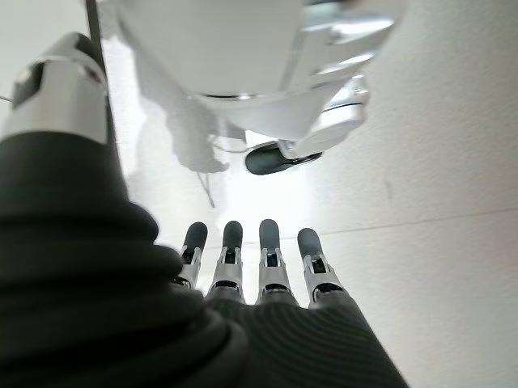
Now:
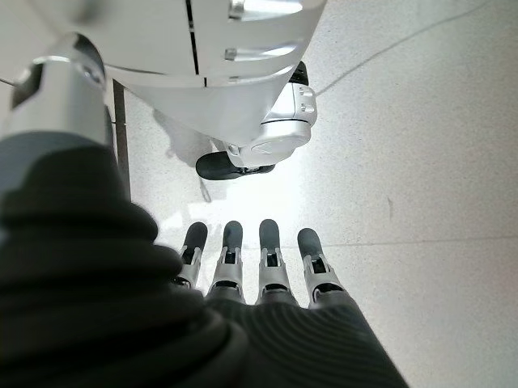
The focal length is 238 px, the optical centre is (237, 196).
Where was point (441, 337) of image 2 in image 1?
[452, 316]
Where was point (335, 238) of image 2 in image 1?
[335, 225]
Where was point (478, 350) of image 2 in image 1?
[492, 326]
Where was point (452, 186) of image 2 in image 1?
[450, 162]
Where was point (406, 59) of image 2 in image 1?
[391, 39]
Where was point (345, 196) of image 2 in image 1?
[341, 182]
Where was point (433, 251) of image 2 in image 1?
[436, 230]
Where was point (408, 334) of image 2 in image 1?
[418, 315]
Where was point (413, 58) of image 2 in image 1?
[397, 38]
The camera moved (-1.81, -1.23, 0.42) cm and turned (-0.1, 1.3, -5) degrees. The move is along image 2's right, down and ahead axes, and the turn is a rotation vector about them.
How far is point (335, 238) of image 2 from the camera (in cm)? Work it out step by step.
Same point in image 1: (335, 225)
Lens distortion: small
Without the rotation = (335, 225) rotated by (0.1, -1.3, 5) degrees = (326, 232)
Shift in x = 326 - 335 = -9 px, too small to triangulate
Estimated depth ~ 52.7 cm
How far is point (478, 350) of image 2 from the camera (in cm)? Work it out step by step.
Same point in image 1: (492, 326)
Lens distortion: too large to triangulate
Estimated depth ~ 53.3 cm
